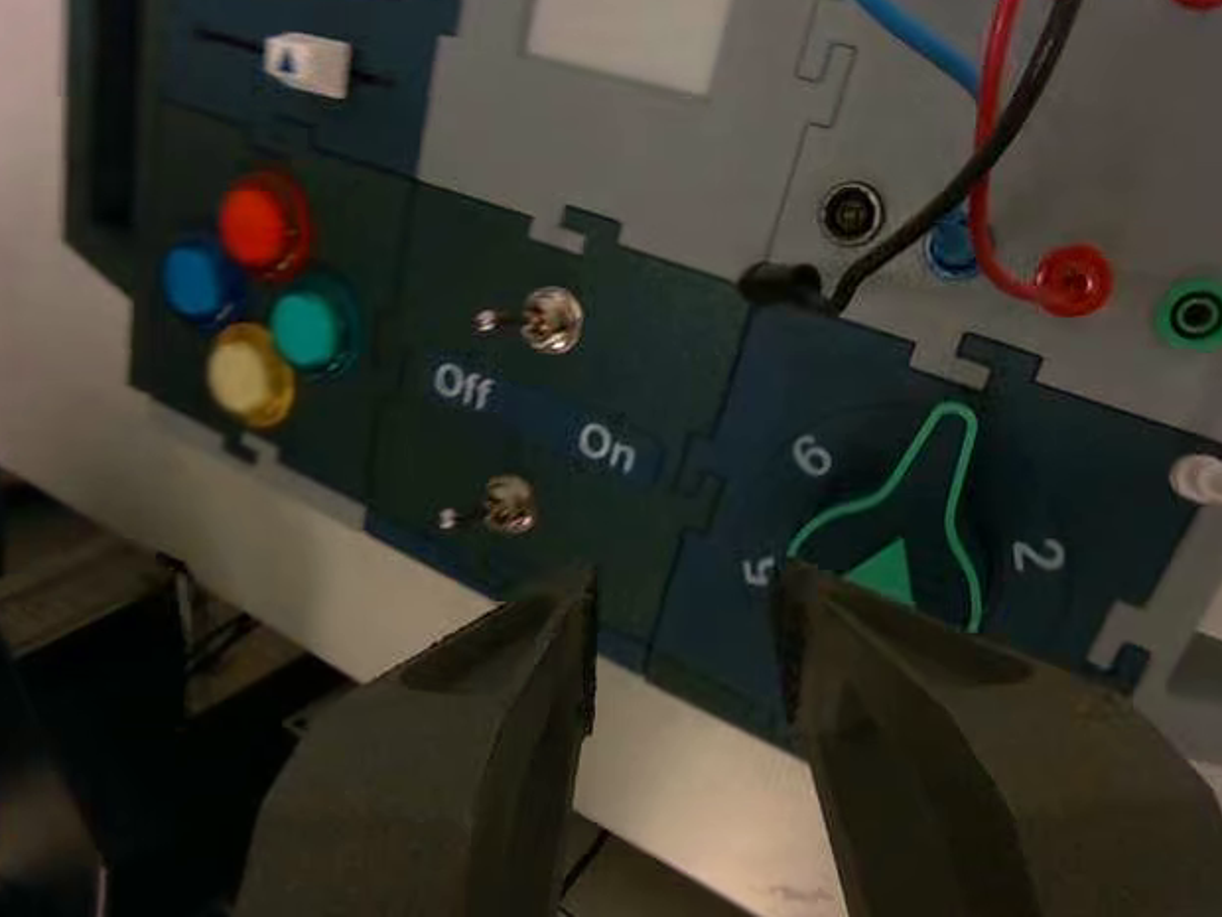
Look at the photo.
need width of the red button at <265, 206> Roughly 2.7 centimeters.
